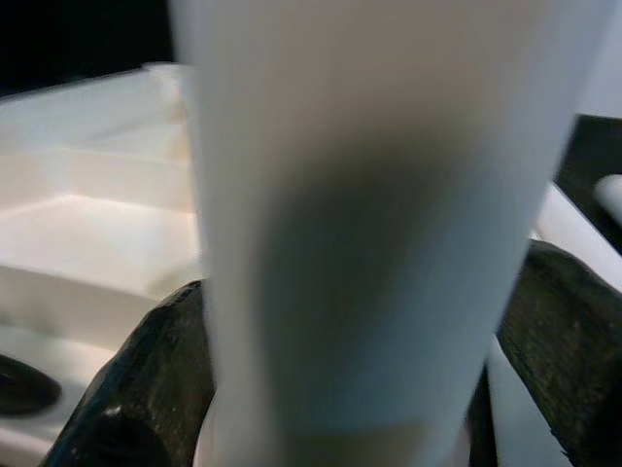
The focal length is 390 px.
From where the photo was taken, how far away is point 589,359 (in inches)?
2.40

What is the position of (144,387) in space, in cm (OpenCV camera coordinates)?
(-2.6, 2.5, 6.1)

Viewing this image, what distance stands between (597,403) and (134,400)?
0.070 meters

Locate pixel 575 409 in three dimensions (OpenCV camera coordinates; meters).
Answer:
(0.043, 0.029, 0.064)

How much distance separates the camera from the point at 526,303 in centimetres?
7.2

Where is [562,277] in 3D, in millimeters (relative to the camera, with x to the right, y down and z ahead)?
(45, 9, 70)

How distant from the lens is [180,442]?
6.4 cm

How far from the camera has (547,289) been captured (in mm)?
70

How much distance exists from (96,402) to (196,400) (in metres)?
0.016

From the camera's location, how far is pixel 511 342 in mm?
77

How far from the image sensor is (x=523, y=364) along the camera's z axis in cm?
7.5

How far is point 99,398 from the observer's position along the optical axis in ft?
0.207

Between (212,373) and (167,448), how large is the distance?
0.054ft

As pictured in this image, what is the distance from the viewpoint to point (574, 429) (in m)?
0.065

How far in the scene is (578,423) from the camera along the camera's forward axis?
0.209 feet

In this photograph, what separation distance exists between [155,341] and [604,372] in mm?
71
